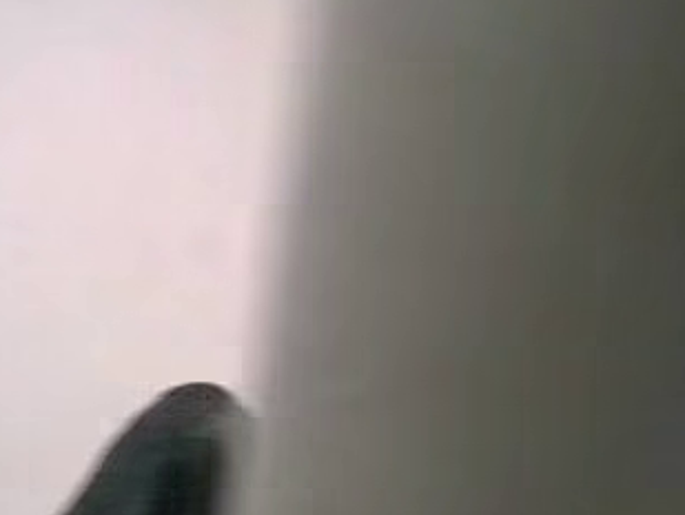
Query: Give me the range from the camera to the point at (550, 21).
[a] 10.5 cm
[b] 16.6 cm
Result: a
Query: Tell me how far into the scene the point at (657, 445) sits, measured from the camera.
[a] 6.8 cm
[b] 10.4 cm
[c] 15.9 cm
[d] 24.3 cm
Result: b
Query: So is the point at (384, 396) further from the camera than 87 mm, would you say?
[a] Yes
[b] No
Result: a
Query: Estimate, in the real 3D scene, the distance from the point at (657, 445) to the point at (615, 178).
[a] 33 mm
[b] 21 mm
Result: a
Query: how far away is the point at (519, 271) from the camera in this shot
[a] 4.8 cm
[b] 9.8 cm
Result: b
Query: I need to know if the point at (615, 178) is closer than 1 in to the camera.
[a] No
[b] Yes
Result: a
